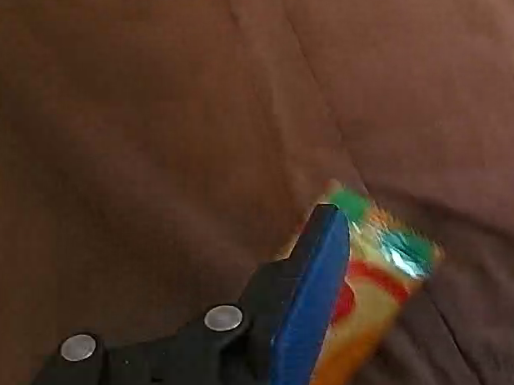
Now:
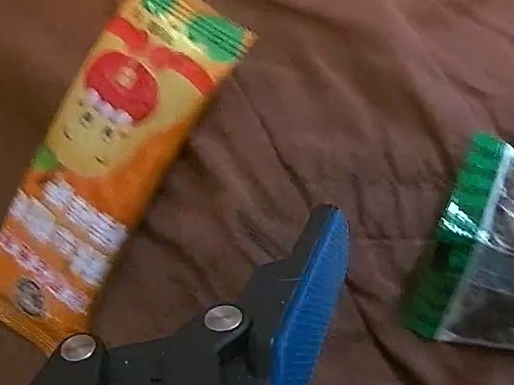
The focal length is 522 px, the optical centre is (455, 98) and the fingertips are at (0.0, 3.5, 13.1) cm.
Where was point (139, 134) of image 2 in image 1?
[337, 334]
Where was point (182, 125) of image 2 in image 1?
[378, 328]
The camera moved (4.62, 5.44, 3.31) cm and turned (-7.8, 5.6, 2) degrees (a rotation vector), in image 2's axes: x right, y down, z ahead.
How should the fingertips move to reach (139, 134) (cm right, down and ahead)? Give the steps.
In image 1: (337, 334)
Lens distortion: too large to triangulate
Depth: about 14.9 cm
Right of the camera: about -10.4 cm
Down from the camera: about 1.2 cm
Offset = (right, down, depth) - fingertips = (-10.4, 1.2, 14.9) - (0.0, 3.5, 13.1) = (-10.4, -2.3, 1.8) cm
Between the fingers? no
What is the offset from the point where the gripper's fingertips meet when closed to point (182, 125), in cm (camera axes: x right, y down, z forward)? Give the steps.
In image 1: (378, 328)
Lens distortion: too large to triangulate
Depth: about 15.4 cm
Right of the camera: about -9.0 cm
Down from the camera: about 0.9 cm
Offset = (right, down, depth) - fingertips = (-9.0, 0.9, 15.4) - (0.0, 3.5, 13.1) = (-9.0, -2.6, 2.3) cm
Between the fingers? no
